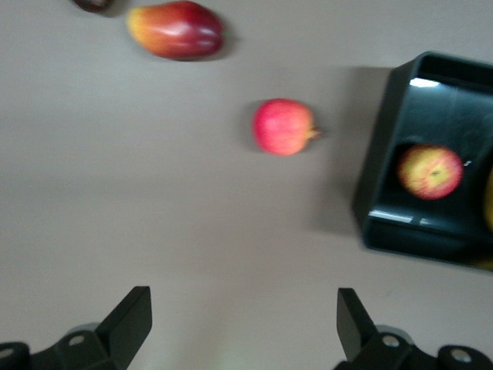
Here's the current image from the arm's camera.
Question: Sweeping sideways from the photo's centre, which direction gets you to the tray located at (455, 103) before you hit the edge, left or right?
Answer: right

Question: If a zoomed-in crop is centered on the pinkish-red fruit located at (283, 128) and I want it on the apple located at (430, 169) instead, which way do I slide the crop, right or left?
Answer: right

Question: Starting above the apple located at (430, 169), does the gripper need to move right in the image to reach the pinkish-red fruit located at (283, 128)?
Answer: no

